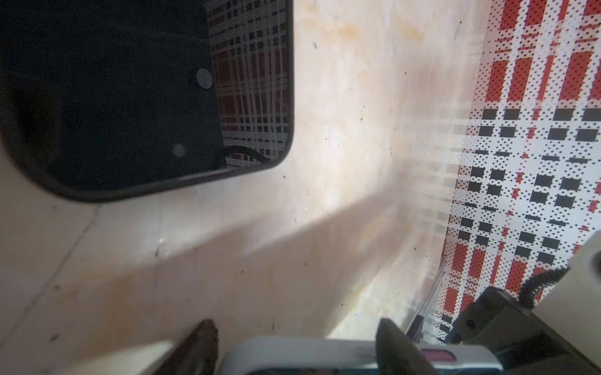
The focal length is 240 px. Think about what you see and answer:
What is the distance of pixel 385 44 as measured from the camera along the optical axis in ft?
0.533

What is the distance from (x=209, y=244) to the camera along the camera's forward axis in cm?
8.8

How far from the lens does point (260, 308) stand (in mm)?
115

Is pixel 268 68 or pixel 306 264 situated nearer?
pixel 268 68

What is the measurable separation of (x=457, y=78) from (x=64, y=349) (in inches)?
16.36

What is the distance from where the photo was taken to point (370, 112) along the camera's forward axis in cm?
16.3

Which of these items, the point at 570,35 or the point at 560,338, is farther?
the point at 570,35

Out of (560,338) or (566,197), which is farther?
(566,197)

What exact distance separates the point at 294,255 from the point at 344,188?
53 millimetres

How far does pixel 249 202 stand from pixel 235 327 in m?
0.053

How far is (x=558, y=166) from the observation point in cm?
44.2

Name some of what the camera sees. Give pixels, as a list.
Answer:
- black phone case (94,76)

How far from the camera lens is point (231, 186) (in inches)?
3.60

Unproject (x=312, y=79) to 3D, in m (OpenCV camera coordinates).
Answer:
(0.006, -0.047, 0.115)

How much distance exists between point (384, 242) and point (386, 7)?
17.2cm

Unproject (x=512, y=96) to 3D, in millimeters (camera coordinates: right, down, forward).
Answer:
(391, -157, 463)

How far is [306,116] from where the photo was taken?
0.382 ft

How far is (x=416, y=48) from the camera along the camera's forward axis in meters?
0.204
